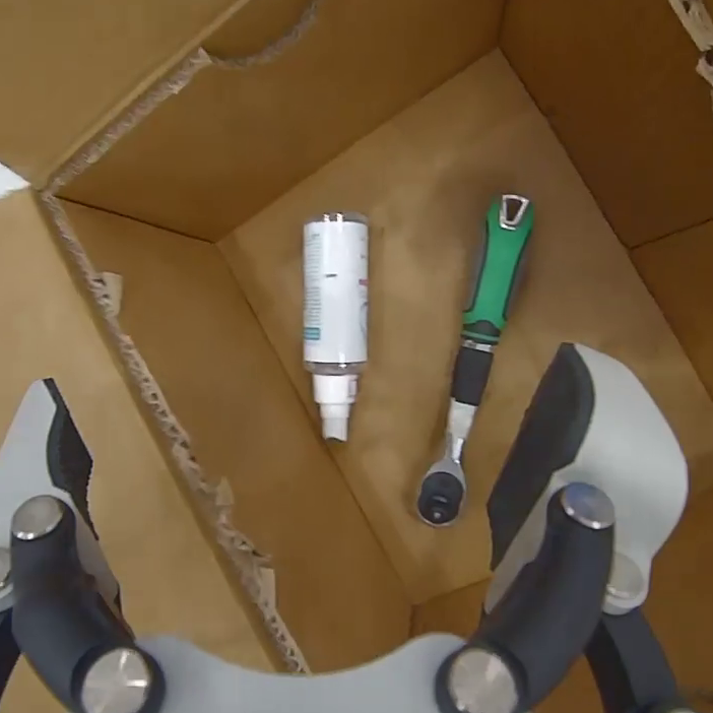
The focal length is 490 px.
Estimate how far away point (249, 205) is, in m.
0.32
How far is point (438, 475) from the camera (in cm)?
29.8
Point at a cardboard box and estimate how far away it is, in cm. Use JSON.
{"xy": [213, 22], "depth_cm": 18.7}
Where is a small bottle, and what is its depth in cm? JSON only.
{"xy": [335, 242], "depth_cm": 29.4}
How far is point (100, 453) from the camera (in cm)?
19.2
